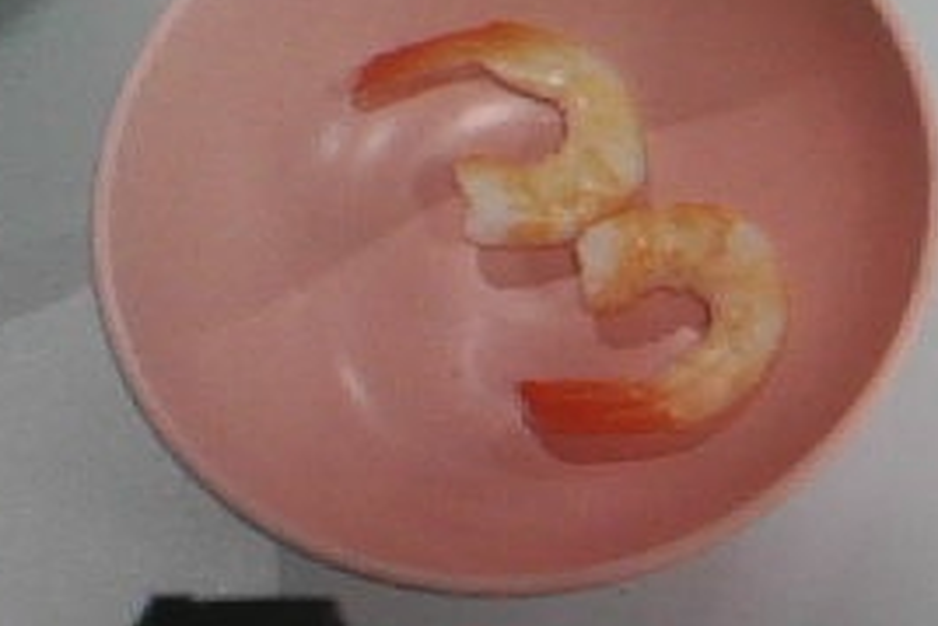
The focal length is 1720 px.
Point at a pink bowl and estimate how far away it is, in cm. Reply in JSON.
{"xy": [316, 337], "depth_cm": 31.0}
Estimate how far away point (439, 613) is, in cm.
30.7
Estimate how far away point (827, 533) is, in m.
0.312
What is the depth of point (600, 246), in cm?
31.8
